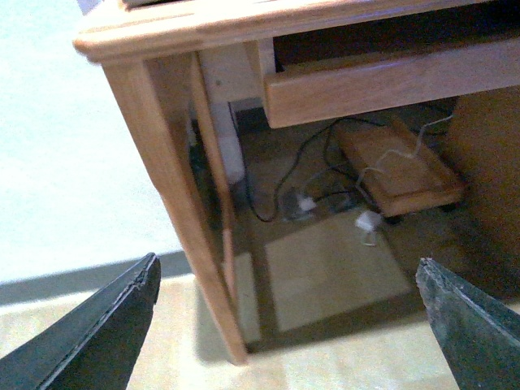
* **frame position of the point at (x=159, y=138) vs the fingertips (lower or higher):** higher
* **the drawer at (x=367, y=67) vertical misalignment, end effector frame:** up: 3.3 cm
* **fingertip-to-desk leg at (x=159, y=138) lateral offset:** left: 9.8 cm
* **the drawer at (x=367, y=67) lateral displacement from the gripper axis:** right: 7.6 cm
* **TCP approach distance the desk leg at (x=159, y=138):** 20.2 cm
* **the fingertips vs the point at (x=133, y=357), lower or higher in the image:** higher
